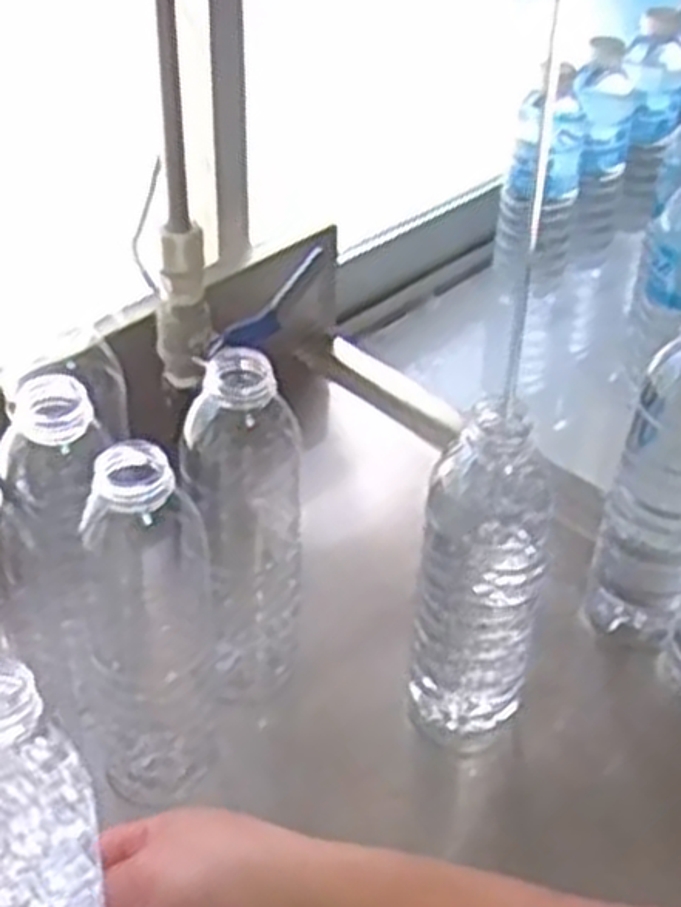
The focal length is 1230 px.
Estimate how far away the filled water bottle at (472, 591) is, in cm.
61.0
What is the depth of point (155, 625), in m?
0.557
